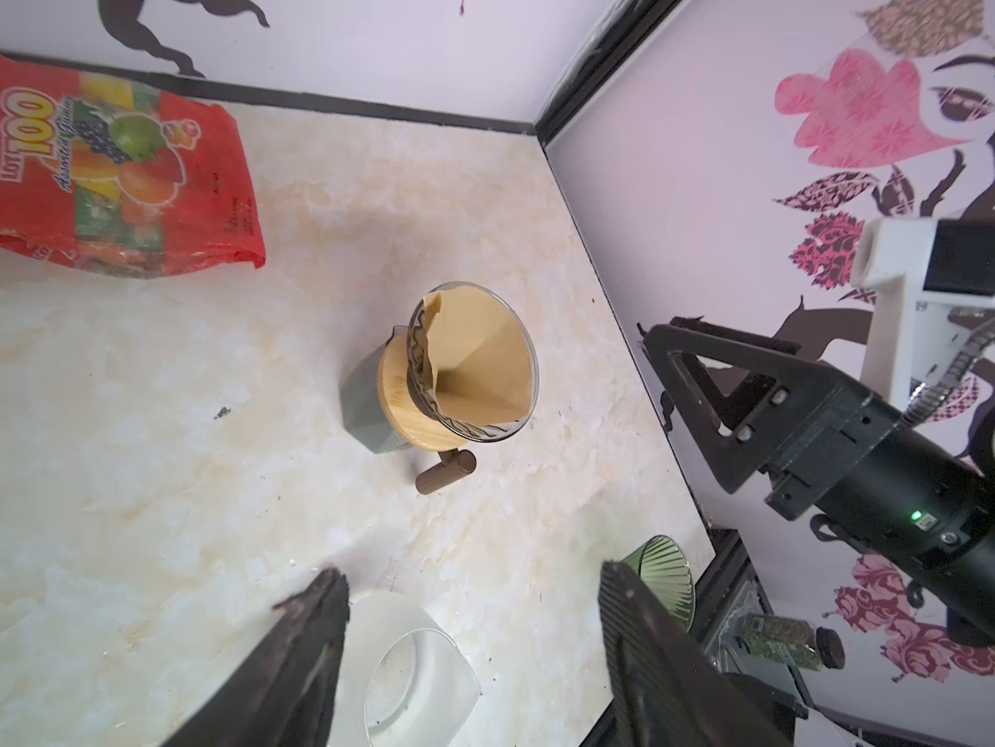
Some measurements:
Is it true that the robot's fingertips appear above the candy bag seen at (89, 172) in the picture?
no
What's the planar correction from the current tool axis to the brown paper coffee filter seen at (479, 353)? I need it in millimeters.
10mm right, 62mm down
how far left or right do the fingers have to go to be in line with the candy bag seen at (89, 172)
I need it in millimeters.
269mm left
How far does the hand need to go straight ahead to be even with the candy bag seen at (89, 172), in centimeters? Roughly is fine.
26cm
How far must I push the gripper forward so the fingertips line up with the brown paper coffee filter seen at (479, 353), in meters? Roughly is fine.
0.24m
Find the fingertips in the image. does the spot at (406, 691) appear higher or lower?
lower
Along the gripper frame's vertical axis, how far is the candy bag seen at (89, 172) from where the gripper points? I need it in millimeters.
63mm up
